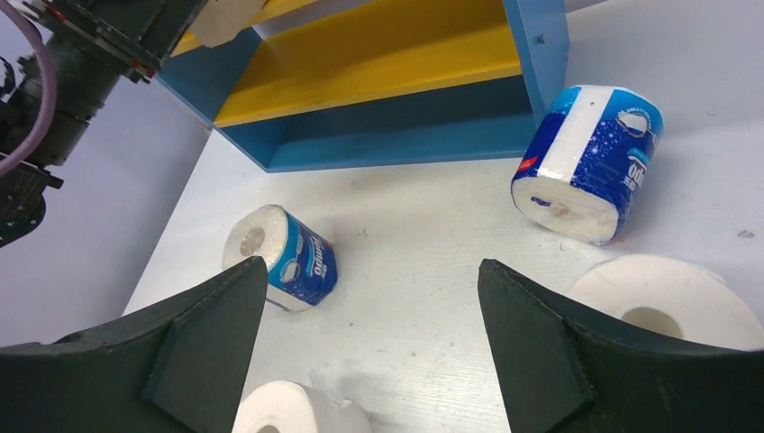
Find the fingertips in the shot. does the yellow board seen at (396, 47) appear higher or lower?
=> higher
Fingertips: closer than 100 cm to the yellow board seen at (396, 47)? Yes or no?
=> yes
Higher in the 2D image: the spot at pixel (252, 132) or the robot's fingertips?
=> the spot at pixel (252, 132)
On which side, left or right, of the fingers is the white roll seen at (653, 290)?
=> right
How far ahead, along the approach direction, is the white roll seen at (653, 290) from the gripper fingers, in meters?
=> about 0.045 m
